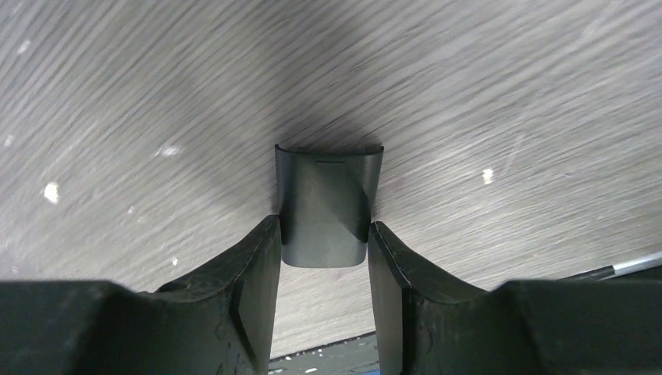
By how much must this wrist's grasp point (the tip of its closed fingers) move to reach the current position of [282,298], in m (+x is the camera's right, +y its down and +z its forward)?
(-0.028, 0.049, 0.054)

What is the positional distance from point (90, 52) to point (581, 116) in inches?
6.41

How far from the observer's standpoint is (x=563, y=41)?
99 mm

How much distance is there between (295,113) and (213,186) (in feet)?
0.168

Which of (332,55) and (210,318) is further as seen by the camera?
(332,55)

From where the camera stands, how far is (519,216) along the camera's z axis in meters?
0.150

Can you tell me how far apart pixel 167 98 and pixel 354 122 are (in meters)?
0.065

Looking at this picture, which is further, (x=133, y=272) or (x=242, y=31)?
(x=133, y=272)

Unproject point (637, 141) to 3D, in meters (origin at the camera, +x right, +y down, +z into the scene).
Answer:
(0.111, -0.017, 0.122)

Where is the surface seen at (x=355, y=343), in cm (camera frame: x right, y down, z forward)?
(1.6, 11.2, 24.5)

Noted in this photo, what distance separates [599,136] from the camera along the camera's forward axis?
12.1 cm

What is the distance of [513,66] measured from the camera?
10.4 centimetres

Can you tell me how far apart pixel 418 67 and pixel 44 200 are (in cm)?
16.8

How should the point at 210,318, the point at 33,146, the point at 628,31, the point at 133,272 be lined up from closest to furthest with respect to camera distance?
the point at 210,318 < the point at 628,31 < the point at 33,146 < the point at 133,272

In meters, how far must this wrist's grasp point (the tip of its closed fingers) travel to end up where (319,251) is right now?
0.012

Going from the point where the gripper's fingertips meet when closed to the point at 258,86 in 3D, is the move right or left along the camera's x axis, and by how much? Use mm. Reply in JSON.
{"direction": "left", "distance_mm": 22}

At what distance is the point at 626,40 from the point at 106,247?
22.9 centimetres

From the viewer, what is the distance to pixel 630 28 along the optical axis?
0.315 feet

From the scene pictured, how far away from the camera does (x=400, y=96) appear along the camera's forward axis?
112 millimetres

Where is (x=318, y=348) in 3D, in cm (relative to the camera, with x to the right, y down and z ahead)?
(-1.1, 12.0, 25.3)

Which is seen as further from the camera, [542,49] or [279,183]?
[279,183]

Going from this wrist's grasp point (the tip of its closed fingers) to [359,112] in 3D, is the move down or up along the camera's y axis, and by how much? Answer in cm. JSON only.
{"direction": "up", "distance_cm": 4.3}

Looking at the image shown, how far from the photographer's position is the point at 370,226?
0.143m

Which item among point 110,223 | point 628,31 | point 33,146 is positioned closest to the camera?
point 628,31

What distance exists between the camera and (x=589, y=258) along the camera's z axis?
0.171 meters

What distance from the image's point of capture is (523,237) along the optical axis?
16.0 cm

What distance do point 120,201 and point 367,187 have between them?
109 millimetres
